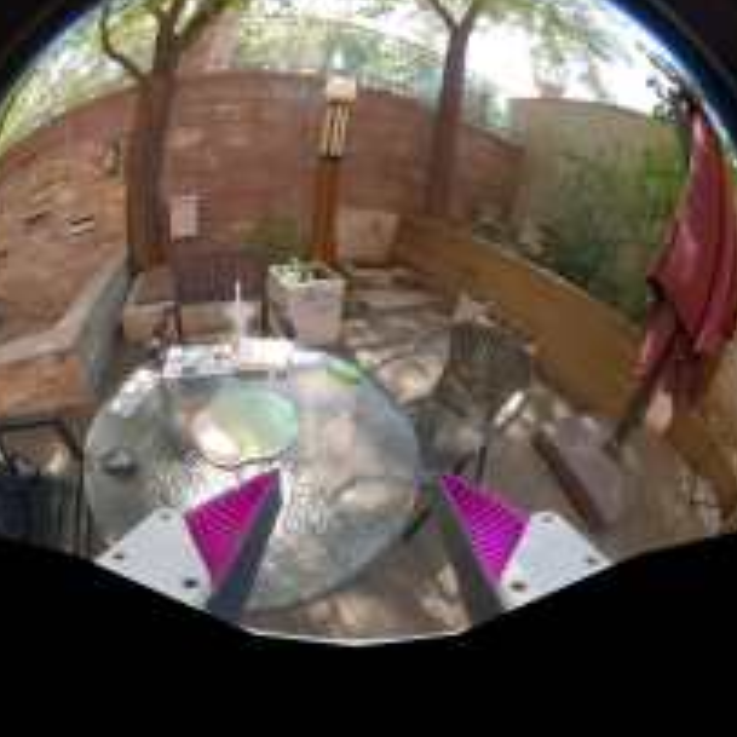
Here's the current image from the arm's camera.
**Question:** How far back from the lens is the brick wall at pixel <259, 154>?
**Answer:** 276.5 centimeters

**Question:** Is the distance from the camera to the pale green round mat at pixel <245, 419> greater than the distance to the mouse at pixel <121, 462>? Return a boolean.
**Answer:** True

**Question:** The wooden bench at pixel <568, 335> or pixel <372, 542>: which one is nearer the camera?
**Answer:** Pixel <372, 542>

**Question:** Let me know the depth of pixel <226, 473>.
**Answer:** 55.3 centimeters

